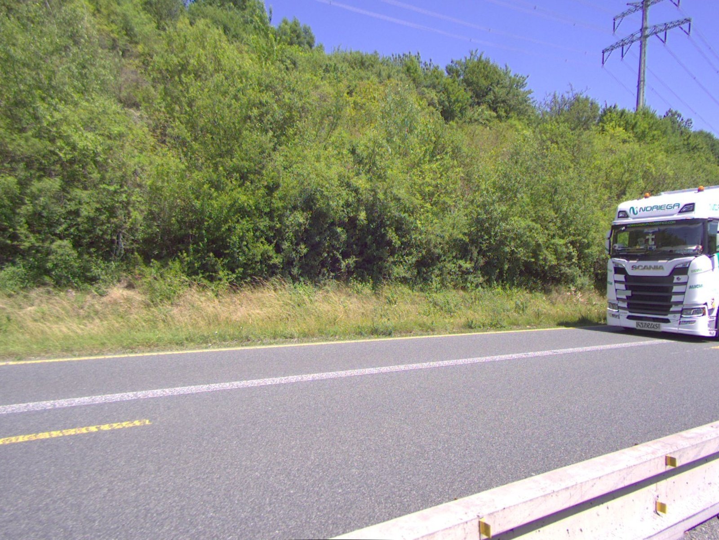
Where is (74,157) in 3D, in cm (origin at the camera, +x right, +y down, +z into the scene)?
(-796, -302, 1206)

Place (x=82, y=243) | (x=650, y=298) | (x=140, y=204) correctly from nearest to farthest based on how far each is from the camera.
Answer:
(x=82, y=243) → (x=140, y=204) → (x=650, y=298)

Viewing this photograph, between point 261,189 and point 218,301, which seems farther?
point 261,189

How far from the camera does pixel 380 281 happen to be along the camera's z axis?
15177 millimetres

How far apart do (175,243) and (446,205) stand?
11.8m

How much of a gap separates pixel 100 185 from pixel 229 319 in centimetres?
442

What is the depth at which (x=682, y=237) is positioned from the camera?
13.4 meters

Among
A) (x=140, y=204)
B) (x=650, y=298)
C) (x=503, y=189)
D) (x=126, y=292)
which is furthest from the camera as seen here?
(x=503, y=189)

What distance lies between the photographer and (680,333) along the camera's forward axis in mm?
12107

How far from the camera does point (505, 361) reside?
7.67 metres

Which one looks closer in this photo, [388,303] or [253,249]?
[253,249]

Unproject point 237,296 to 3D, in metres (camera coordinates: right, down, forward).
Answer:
(-3.32, 0.68, 11.84)

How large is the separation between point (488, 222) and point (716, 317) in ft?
24.7

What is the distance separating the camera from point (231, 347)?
27.0 feet

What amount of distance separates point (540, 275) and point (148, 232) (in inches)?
655

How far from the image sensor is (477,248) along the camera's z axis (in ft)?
58.0

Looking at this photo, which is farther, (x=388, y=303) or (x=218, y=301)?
(x=388, y=303)

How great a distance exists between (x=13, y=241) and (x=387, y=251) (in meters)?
11.5

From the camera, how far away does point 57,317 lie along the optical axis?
8.97 metres

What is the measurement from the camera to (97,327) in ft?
28.2

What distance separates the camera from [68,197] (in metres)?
10.8

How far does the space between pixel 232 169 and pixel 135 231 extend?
10.1 feet

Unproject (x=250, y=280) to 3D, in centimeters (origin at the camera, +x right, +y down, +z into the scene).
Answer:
(-318, 30, 1269)
